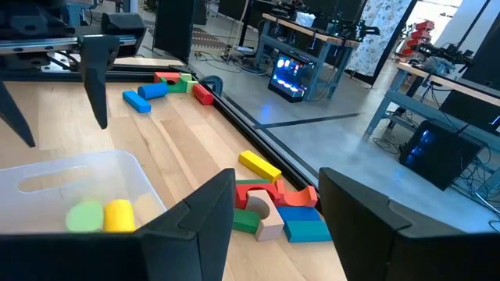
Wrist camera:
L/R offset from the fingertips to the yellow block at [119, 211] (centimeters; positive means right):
-15
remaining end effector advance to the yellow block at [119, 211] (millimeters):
132
